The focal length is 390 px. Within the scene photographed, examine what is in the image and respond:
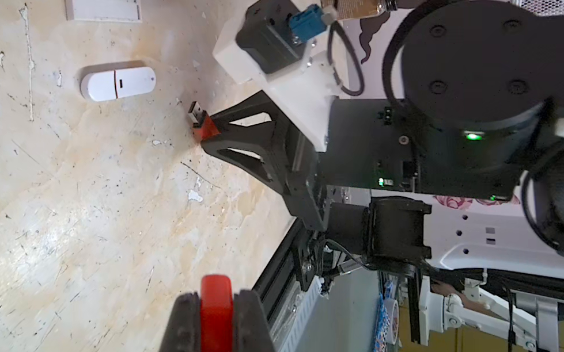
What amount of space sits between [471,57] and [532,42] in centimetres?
2.5

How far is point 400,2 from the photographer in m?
0.73

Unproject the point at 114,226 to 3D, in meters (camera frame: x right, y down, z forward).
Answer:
(-0.111, 0.031, 0.248)

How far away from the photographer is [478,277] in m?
0.49

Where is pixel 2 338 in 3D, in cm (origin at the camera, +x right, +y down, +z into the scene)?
(-13.9, 7.6, 18.7)

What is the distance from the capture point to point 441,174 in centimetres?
25.3

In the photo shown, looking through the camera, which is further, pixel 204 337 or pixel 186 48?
pixel 186 48

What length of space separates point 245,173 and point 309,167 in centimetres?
16.1

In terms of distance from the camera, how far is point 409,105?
0.20 meters

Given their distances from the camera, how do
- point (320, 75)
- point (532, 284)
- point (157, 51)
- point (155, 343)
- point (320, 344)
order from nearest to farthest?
point (320, 75)
point (157, 51)
point (155, 343)
point (532, 284)
point (320, 344)

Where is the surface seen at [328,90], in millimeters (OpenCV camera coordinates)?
(29, -54, 260)

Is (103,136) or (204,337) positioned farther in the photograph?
(103,136)

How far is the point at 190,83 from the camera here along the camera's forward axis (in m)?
0.31

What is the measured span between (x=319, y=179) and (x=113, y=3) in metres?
0.17

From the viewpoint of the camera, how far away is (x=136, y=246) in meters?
0.27

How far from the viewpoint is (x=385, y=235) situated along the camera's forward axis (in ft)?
1.75

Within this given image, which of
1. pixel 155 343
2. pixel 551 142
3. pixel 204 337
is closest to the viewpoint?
pixel 204 337

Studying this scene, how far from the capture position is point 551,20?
7.60 inches

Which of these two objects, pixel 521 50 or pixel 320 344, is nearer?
pixel 521 50

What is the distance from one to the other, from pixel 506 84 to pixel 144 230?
228 millimetres

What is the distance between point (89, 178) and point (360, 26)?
68.0 cm

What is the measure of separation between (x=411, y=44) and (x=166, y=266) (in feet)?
0.73

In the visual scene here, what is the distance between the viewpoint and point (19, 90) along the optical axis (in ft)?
0.58
